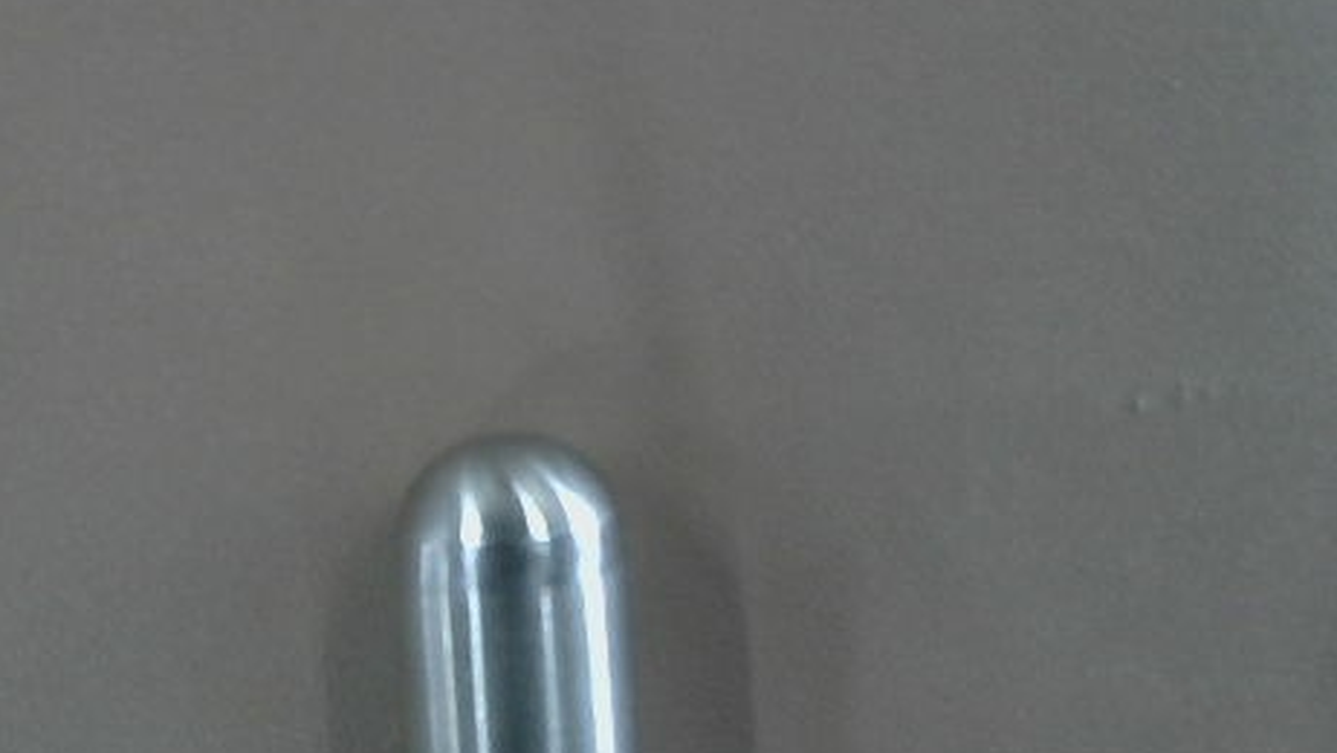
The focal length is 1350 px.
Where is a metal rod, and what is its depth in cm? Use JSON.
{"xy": [510, 716], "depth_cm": 14.2}
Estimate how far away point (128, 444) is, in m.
0.15
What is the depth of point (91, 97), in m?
0.15
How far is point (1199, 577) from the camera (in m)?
0.16
